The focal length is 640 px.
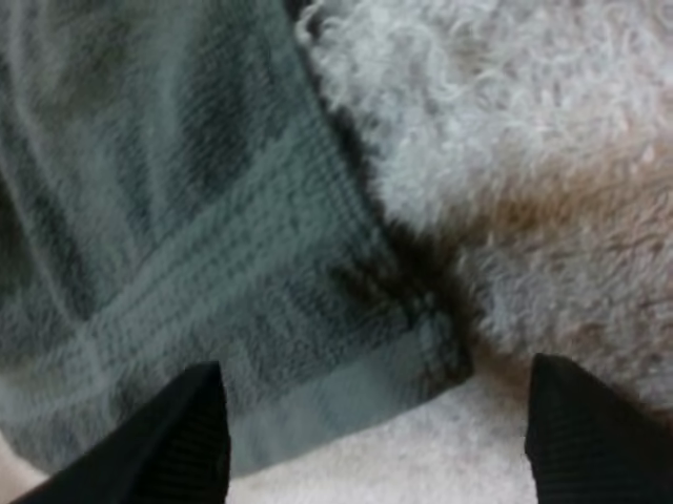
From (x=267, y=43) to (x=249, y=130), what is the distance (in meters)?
0.023

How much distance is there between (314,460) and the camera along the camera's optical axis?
0.631 feet

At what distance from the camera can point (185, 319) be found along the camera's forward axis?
170mm

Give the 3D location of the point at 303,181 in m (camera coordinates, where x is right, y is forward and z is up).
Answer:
(-0.010, 0.153, 0.019)

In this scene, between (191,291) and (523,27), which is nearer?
(523,27)

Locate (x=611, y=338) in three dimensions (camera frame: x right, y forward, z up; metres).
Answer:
(0.049, 0.119, -0.014)

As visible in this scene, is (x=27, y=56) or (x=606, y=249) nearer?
(x=606, y=249)

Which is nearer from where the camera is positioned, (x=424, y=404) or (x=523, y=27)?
(x=523, y=27)

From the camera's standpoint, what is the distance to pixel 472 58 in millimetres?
118

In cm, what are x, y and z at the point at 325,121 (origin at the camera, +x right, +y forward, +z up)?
(-0.4, 14.5, 3.2)

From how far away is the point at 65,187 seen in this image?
0.191 m

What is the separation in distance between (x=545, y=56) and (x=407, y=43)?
28 millimetres

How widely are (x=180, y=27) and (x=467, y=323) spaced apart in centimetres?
10.4

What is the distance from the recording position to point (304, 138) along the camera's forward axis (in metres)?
0.149

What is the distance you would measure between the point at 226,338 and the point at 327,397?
3.3 cm

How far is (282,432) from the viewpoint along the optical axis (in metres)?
0.180

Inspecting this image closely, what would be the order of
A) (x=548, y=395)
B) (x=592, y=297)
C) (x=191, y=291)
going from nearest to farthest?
(x=548, y=395) → (x=592, y=297) → (x=191, y=291)

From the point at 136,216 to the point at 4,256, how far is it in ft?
0.286

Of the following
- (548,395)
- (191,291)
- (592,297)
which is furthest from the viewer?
(191,291)

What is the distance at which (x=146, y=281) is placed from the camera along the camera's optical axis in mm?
178

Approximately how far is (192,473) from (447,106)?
8.1cm

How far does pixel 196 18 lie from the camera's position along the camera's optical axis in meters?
0.160

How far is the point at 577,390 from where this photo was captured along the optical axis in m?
0.079
